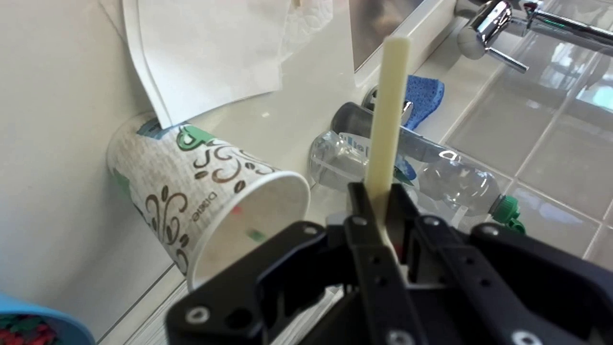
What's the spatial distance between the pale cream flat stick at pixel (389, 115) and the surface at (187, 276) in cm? About 12.2 cm
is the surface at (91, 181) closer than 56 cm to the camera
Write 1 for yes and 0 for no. 1
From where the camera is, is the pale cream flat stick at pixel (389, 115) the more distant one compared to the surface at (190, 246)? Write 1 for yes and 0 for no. 0
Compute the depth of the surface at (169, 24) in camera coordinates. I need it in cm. About 21.2 cm
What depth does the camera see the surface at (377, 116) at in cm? About 14.7 cm
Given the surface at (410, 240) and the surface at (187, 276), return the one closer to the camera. The surface at (410, 240)
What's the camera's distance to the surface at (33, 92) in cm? About 17.9 cm
